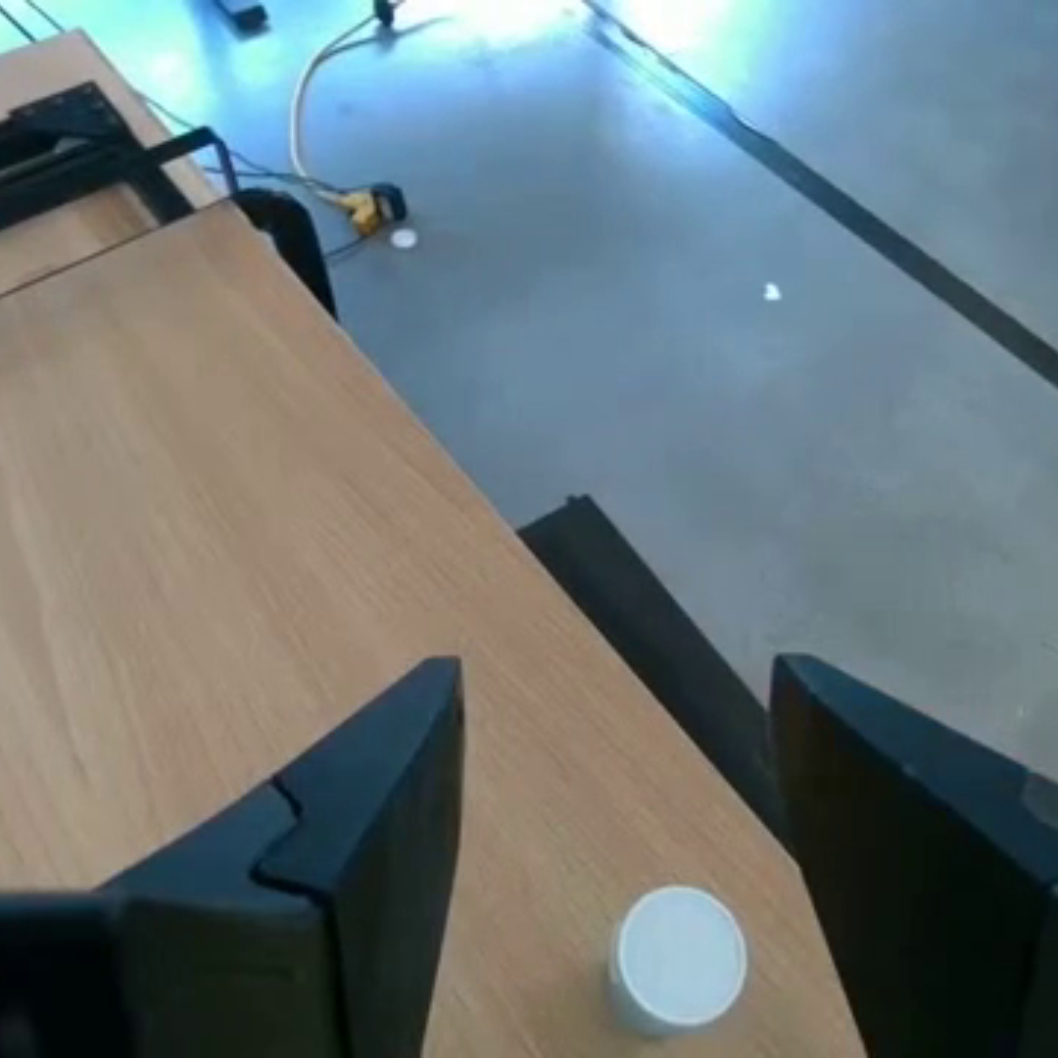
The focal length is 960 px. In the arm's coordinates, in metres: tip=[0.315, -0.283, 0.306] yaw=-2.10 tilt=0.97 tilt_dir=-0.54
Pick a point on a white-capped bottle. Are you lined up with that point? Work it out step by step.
White-capped bottle: pixel (680, 956)
Where the gripper would land if it went straight down: (573, 972)
Gap right in the picture ≈ 0.019 m
Gap up in the picture ≈ -0.009 m
Picture right, in the arm's axes = (cos(yaw), sin(yaw)) = (cos(-2.10), sin(-2.10)) = (-0.505, -0.863)
Picture up, in the arm's axes = (-sin(yaw), cos(yaw)) = (0.863, -0.505)
Move = gap right × picture right + gap up × picture up = 0.019 × (-0.505, -0.863) + (-0.009) × (0.863, -0.505) = (-0.017, -0.012) m
Target = tip + move = (0.315, -0.283) + (-0.017, -0.012) = (0.298, -0.295) m
Distance to move = √((-0.017)² + (-0.012)²) = 0.021 m
Lined up (within 0.02 m)? 0.021 ≥ 0.02, so no
